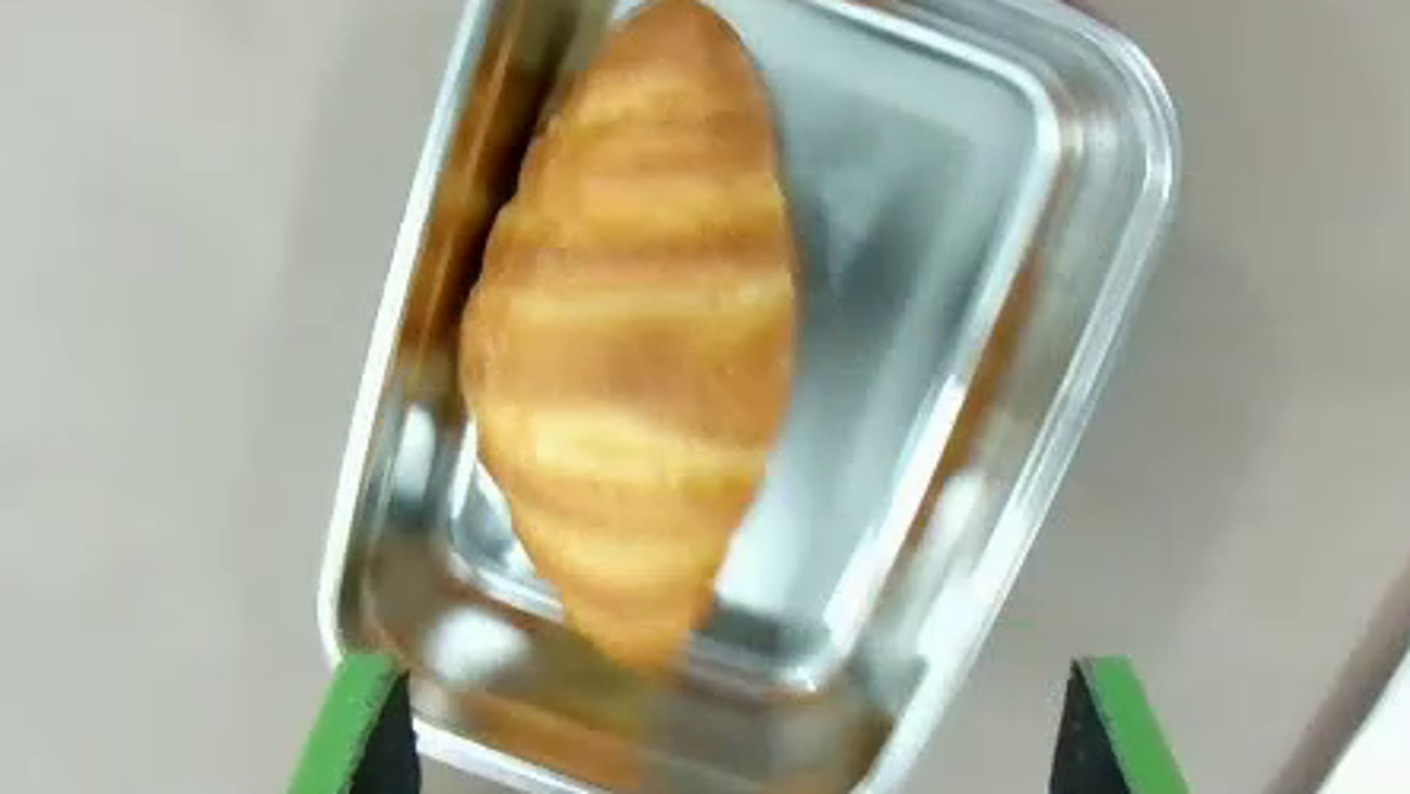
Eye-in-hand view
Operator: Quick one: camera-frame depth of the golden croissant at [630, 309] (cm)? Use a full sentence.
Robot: The camera depth at the golden croissant at [630, 309] is 21.4cm.
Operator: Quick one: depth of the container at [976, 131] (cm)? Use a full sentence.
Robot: The camera depth at the container at [976, 131] is 23.9cm.
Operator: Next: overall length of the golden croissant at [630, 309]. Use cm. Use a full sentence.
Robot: Measured end to end, the golden croissant at [630, 309] is approximately 12.0cm.
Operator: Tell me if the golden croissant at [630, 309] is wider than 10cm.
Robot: no
